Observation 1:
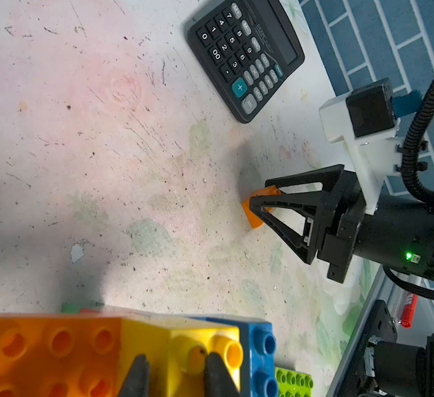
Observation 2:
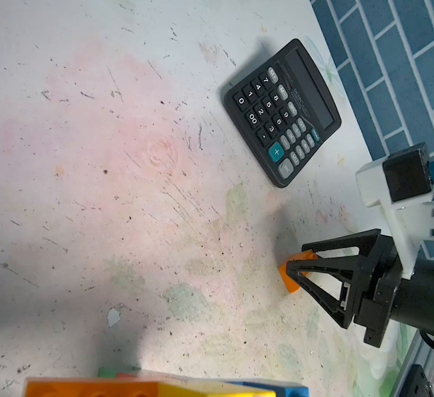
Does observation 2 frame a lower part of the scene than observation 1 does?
no

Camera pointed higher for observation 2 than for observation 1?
yes

